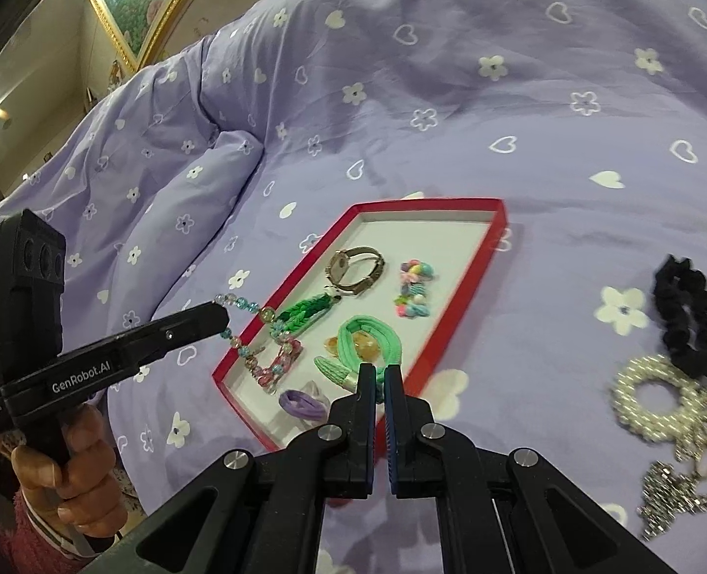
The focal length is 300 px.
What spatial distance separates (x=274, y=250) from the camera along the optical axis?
462 millimetres

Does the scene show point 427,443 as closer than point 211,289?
Yes

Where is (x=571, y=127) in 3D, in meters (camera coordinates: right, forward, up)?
(0.264, 0.264, 0.201)

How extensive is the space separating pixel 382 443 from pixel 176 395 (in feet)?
0.96

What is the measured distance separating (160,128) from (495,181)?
3.020 ft

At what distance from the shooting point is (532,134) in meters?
0.29

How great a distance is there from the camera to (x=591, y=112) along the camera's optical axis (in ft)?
0.82

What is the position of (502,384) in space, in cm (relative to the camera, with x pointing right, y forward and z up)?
(9.5, 17.0, -6.3)

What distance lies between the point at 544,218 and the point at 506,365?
154 mm

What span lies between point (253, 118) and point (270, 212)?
0.32 m

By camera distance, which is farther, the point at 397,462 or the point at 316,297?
the point at 316,297

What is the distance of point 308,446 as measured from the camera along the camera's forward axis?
0.07m

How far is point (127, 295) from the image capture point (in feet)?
1.72

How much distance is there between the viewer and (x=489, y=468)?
0.06m

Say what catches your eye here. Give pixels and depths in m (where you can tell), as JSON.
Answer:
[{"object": "pearl bracelet", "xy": [664, 400]}, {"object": "green hair tie", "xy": [364, 347]}, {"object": "red-rimmed white tray", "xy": [500, 217], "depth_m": 0.252}, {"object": "black scrunchie", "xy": [690, 320]}, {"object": "silver chain charm", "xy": [671, 492]}, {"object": "beaded bracelet", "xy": [261, 346]}]

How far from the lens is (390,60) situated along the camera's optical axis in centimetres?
38.5

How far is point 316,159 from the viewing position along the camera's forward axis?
0.56 meters

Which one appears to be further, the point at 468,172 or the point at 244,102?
the point at 244,102
